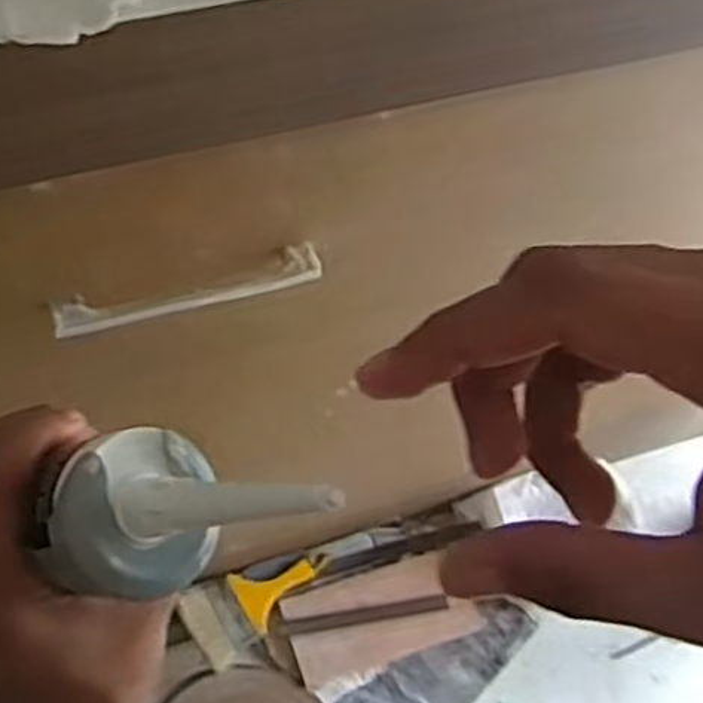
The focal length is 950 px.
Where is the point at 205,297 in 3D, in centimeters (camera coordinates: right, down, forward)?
(-10.1, -3.7, 64.6)

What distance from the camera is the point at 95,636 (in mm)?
319

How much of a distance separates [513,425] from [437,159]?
1.789ft

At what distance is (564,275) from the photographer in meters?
0.202

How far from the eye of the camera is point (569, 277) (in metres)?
0.201

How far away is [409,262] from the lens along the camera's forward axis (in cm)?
78.3

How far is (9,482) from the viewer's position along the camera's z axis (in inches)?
11.47

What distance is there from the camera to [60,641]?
1.012 ft

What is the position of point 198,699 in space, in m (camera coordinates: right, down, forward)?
(-0.199, 0.448, 1.205)

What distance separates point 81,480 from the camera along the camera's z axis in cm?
26.7

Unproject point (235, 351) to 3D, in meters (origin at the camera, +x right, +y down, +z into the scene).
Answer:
(-0.095, 0.000, 0.758)

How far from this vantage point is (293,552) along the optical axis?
4.279 ft

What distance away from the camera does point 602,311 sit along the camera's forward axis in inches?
7.82
